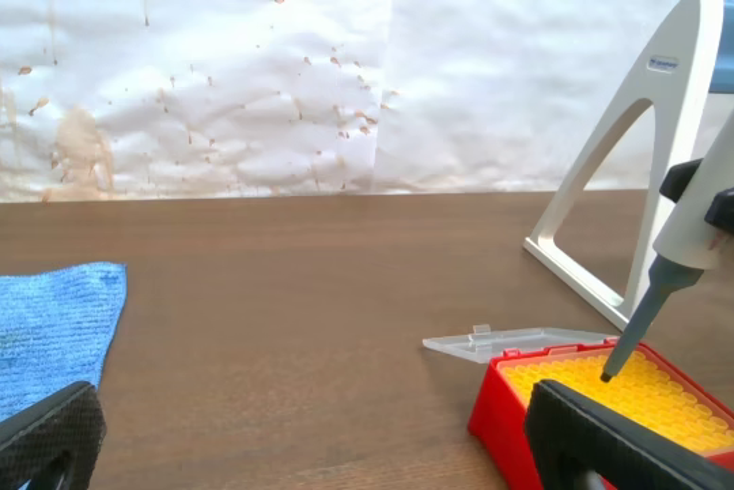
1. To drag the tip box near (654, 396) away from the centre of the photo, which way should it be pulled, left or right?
right
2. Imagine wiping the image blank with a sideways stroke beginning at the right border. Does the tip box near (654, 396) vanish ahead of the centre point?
yes
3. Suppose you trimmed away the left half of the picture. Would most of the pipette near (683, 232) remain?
yes
